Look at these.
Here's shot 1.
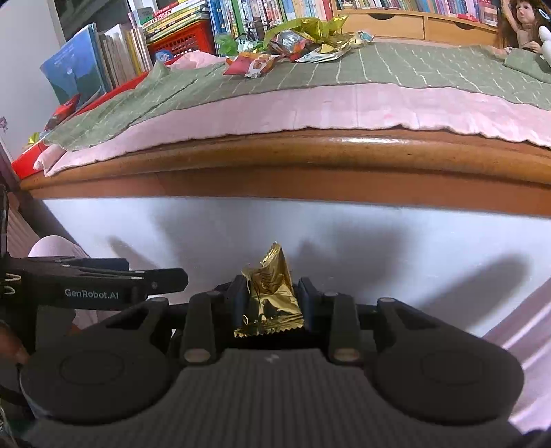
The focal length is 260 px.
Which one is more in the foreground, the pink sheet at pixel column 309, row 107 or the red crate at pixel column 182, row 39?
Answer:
The pink sheet.
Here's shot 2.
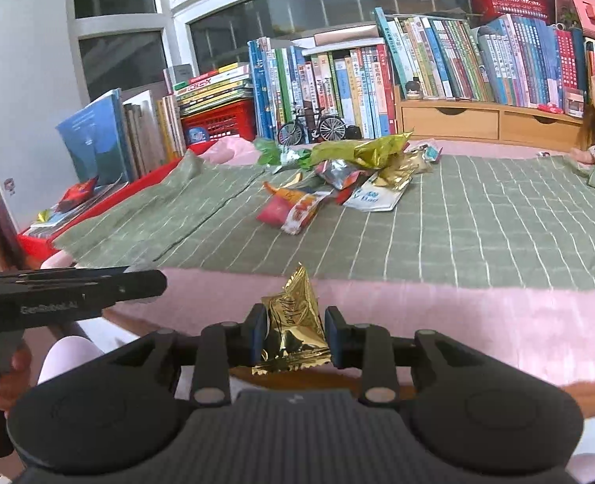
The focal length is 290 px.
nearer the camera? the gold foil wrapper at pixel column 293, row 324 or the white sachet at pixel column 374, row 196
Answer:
The gold foil wrapper.
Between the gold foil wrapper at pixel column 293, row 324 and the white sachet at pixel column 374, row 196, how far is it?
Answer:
10.0 inches.
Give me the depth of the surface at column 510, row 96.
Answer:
18.4 inches.
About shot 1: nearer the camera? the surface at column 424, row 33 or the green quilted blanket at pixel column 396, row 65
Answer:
The green quilted blanket at pixel column 396, row 65.
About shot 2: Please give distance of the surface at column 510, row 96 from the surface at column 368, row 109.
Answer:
14.1 inches.
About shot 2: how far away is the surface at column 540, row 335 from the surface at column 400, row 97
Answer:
23.5 inches.
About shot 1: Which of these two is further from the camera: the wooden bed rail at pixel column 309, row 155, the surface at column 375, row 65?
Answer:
The surface at column 375, row 65.
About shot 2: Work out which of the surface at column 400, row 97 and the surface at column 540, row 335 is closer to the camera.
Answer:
The surface at column 540, row 335.
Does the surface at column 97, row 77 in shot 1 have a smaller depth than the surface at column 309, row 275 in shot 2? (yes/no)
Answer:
No.
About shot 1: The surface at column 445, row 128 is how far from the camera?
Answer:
5.2 inches.
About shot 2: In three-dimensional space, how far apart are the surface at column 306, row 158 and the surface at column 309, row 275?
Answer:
11.4 inches.
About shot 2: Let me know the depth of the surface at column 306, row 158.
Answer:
19.1 inches.
